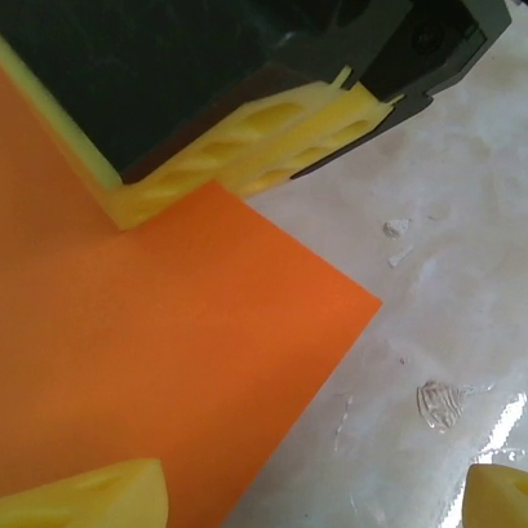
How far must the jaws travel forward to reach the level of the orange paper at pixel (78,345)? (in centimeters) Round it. 4 centimeters
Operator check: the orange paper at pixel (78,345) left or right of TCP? Left
